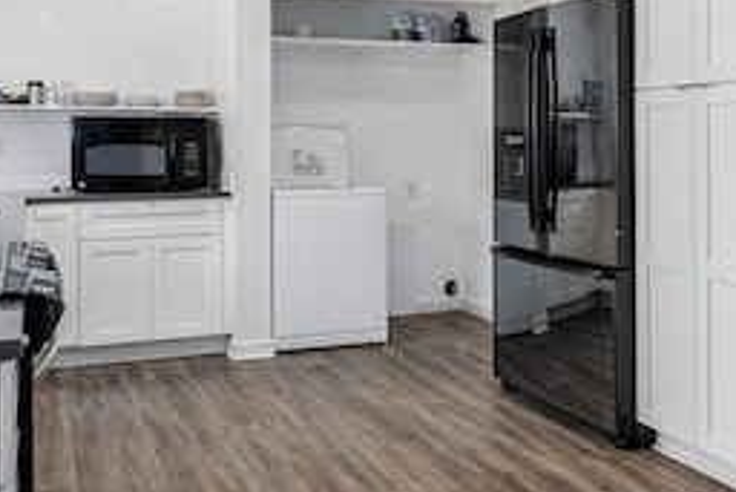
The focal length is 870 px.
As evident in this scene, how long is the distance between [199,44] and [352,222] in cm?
149

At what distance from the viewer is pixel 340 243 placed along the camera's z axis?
5.00 metres

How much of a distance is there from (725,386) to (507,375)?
49.5 inches

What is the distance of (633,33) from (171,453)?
2.43m

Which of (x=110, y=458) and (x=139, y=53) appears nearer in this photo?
(x=110, y=458)

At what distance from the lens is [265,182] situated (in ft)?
15.8

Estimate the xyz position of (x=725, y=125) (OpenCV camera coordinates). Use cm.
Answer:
(122, -43, 301)

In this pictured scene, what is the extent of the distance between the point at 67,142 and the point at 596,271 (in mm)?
3142

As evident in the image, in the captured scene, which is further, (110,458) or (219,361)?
(219,361)

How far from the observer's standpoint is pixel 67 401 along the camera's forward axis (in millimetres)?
4125

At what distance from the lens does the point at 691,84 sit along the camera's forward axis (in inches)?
124

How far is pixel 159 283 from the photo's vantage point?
4776 millimetres

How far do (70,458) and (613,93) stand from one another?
2510 millimetres

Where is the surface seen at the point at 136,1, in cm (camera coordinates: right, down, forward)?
(-141, -149, 511)

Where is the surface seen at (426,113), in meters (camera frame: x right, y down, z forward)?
(0.39, -0.91, 5.85)

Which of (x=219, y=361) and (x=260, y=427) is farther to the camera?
(x=219, y=361)

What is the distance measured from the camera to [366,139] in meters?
5.70

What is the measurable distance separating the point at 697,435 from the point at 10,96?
386cm

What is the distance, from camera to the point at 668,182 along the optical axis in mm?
3305

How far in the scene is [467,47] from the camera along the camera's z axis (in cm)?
568

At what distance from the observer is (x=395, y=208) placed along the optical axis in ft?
19.2
